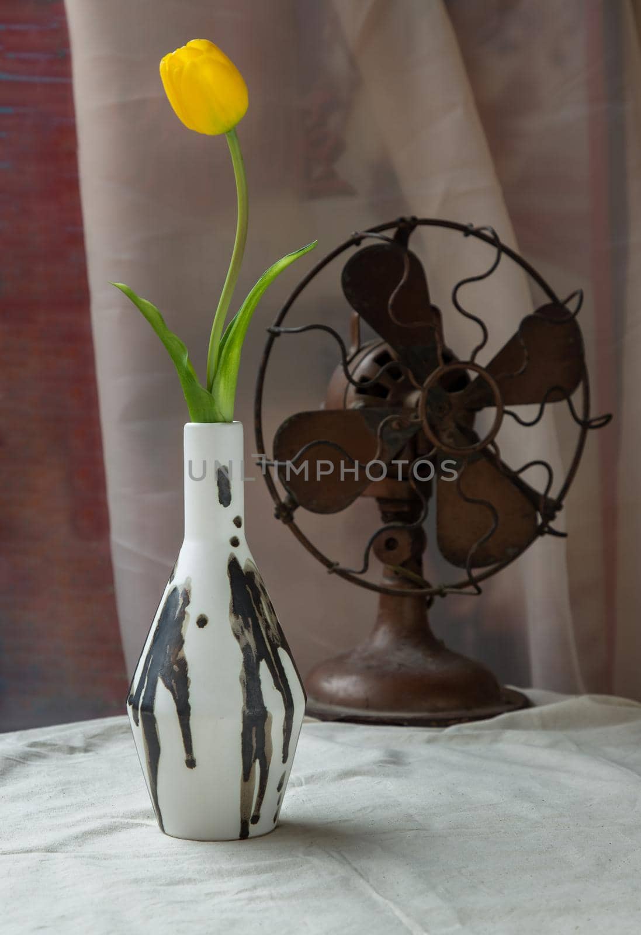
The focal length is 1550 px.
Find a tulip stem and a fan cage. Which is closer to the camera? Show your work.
Tulip stem: pixel (234, 259), depth ≈ 96.7 cm
Fan cage: pixel (288, 500), depth ≈ 125.5 cm
Compare the depths: 96.7 < 125.5
Closer: tulip stem
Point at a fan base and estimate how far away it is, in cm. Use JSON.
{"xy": [416, 716], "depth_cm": 123.9}
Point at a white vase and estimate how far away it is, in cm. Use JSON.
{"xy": [217, 666], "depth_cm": 91.2}
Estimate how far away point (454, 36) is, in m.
1.376
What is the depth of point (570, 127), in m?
1.408
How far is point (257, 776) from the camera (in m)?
0.921
